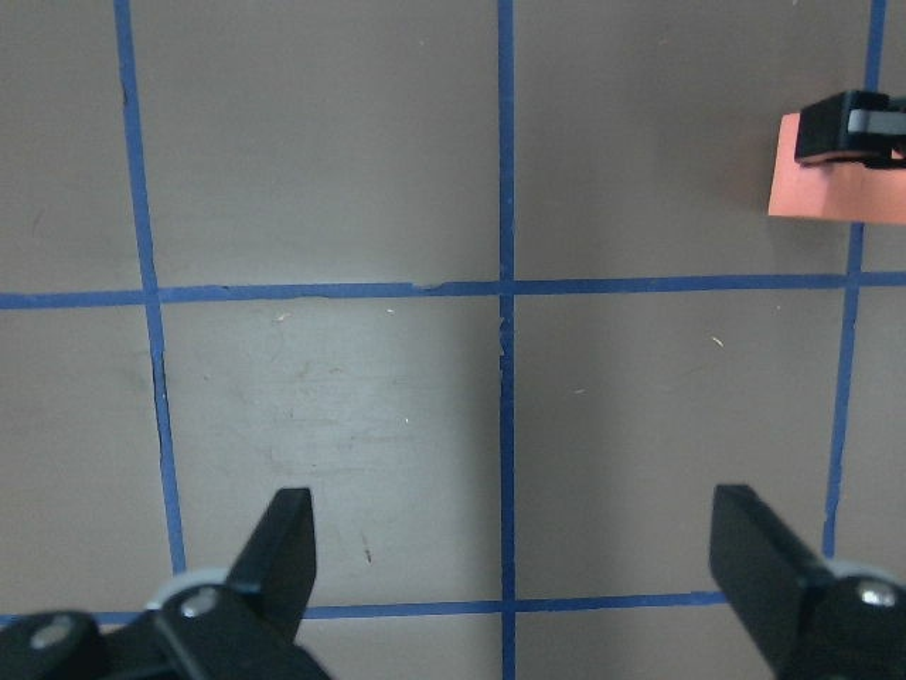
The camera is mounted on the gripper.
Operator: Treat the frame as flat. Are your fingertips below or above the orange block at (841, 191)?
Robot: The fingertips appear below the orange block at (841, 191) in the frame.
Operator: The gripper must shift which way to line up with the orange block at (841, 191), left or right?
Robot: Looks like right.
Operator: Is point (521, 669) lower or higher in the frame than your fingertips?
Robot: In the frame, point (521, 669) appears lower than the fingertips.
